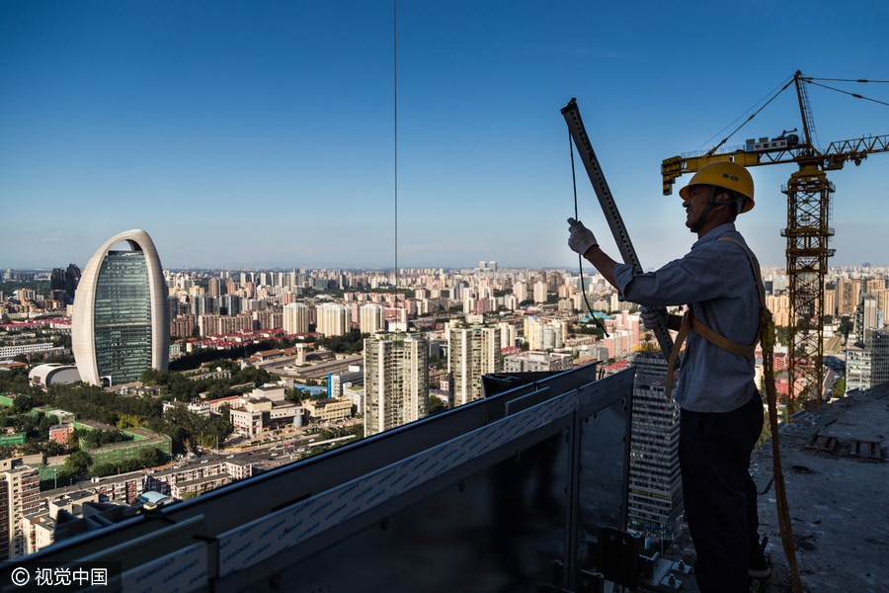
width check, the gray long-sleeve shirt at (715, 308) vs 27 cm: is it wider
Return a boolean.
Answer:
true
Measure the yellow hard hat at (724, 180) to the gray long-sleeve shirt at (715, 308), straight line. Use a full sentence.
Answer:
In the real scene, the yellow hard hat at (724, 180) and the gray long-sleeve shirt at (715, 308) are separated by 52 cm, point to point.
